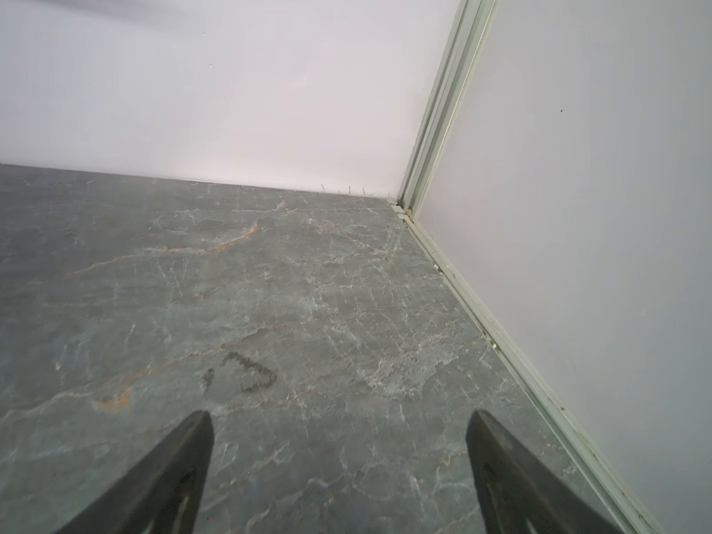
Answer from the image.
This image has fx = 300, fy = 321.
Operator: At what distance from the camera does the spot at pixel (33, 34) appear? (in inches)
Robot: I'd estimate 11.3in.
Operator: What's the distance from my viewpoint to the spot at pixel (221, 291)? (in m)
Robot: I'd estimate 0.271m.
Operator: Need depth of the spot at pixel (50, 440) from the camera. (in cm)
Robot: About 15.5cm from the camera.
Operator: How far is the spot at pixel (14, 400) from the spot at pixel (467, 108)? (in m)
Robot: Approximately 0.525m.
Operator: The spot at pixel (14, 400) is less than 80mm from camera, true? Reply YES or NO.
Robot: NO.
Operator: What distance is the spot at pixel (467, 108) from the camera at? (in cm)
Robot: Approximately 42.8cm.
